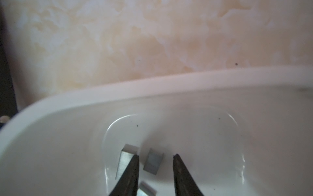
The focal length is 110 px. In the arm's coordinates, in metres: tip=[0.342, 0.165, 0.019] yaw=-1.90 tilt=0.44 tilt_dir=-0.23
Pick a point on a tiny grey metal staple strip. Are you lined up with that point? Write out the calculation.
Tiny grey metal staple strip: at (153, 163)
Spot straight below the gripper: (154, 155)
Error right in the picture: about -0.001 m
Error up in the picture: about -0.006 m
Picture right, in the arm's axes = (cos(yaw), sin(yaw)) = (cos(-1.90), sin(-1.90)) = (-0.323, -0.946)
Picture up, in the arm's axes = (-sin(yaw), cos(yaw)) = (0.946, -0.323)
Move = error right * picture right + error up * picture up = -0.001 * (-0.323, -0.946) + (-0.006) * (0.946, -0.323) = (-0.005, 0.003) m
Goal = tip + move = (0.342, 0.165) + (-0.005, 0.003) = (0.337, 0.168) m
Length of the move = sqrt((-0.005)^2 + 0.003^2) = 0.006 m
Lined up (within 0.02 m)? 0.006 < 0.02, so yes
